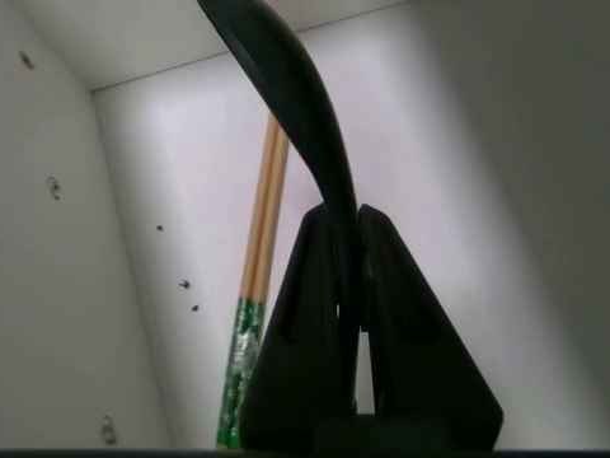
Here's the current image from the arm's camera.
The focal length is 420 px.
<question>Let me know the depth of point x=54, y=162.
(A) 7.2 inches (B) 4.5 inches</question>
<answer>A</answer>
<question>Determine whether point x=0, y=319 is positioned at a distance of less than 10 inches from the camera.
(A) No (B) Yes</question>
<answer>B</answer>
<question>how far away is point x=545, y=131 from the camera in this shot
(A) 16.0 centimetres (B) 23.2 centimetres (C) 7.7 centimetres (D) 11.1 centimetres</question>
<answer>B</answer>
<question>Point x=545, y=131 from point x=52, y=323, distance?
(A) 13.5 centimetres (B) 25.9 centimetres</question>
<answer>B</answer>
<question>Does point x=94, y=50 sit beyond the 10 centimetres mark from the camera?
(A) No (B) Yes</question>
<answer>B</answer>
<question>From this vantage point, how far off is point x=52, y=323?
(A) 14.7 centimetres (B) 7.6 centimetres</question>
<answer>A</answer>
